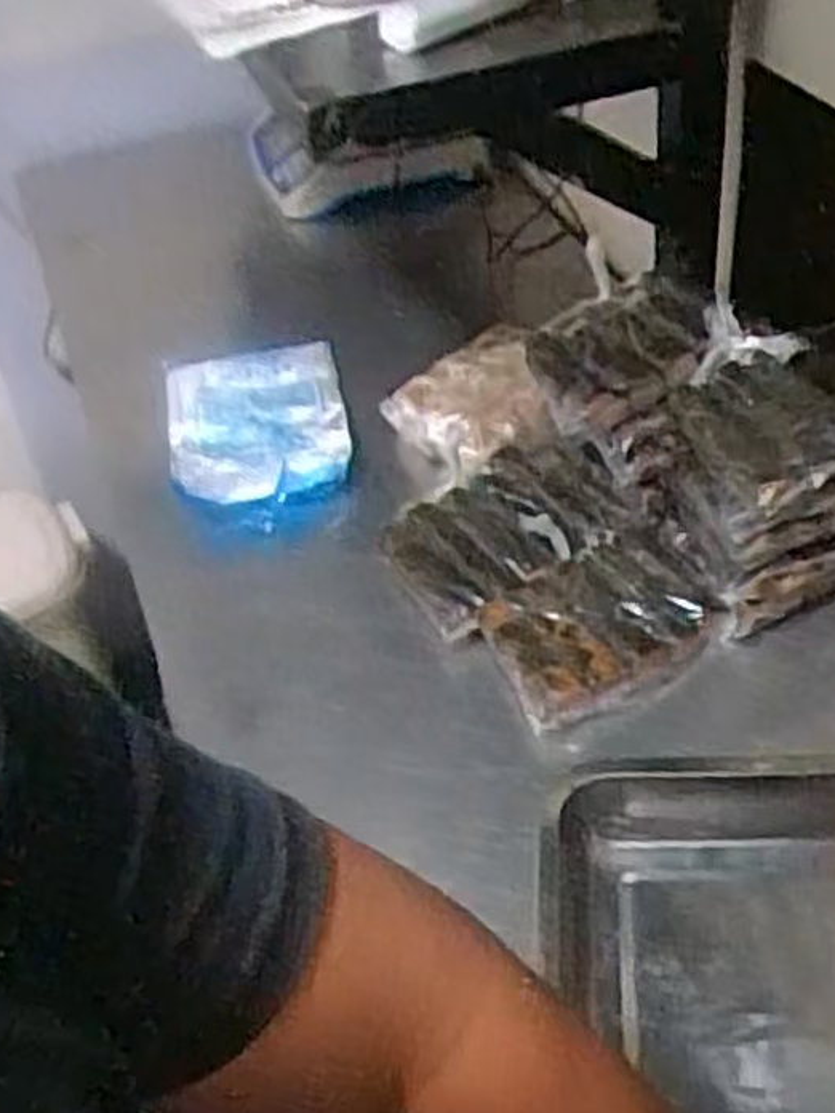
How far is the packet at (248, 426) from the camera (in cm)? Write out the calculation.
Endpoints: (263, 349), (263, 534)
Physical size ≈ 14.9 cm
Apparent size = 534 − 349 = 185 px
Focal length ≈ 1180 px
Distance from the camera = focal length × physical size ÷ apparent size = 1180 × 14.9 ÷ 185 = 95.0 cm
